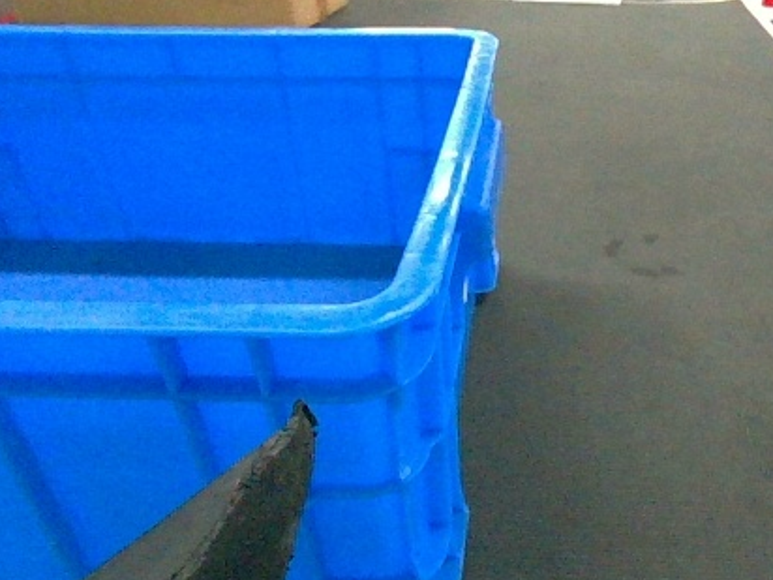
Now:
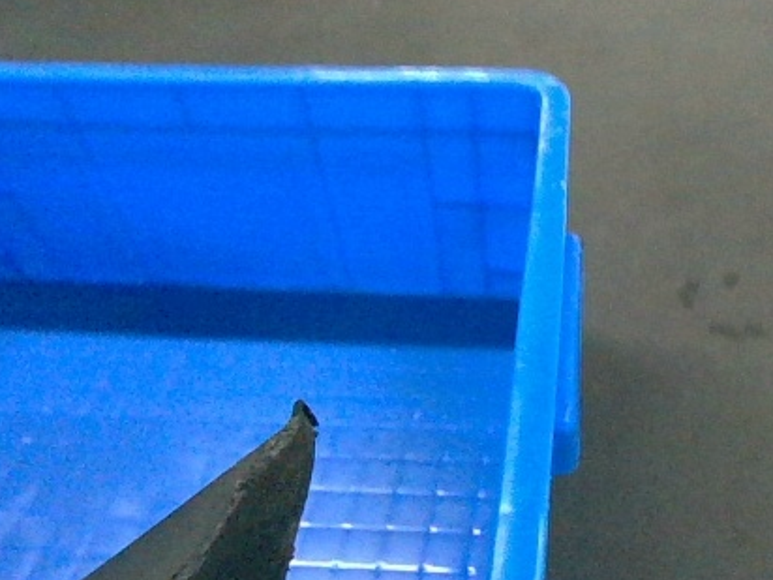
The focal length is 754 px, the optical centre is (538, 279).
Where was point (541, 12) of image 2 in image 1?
hidden
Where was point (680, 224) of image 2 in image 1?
[607, 206]
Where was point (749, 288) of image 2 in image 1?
[667, 245]
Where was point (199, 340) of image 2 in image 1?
[170, 278]
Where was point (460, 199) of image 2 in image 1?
[406, 140]
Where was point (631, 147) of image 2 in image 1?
[567, 157]
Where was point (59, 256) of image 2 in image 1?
[47, 209]
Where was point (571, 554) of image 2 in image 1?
[499, 417]
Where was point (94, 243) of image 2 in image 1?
[81, 194]
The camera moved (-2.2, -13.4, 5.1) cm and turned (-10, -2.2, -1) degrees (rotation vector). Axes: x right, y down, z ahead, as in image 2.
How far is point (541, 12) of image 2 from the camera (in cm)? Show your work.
Same point in image 1: hidden, so can't triangulate
Depth ≈ 90.3 cm
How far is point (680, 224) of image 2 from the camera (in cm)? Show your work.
Same point in image 1: (607, 206)
Lens distortion: small
With the camera's turn undone = (607, 206) rotated by (10, 2.2, 1) degrees = (642, 70)
Disparity in y = 70 - 224 = -154 px
Pixels from centre = 70 - 279 = -209 px
Depth = (focal length * move down - pixels from centre * move ahead) / disparity = (754 * (-13.4) - (-209) * 5.1) / (-154) = (-10103.6 - (-1065.9)) / (-154) = -9037.7 / (-154) = 58.7 cm
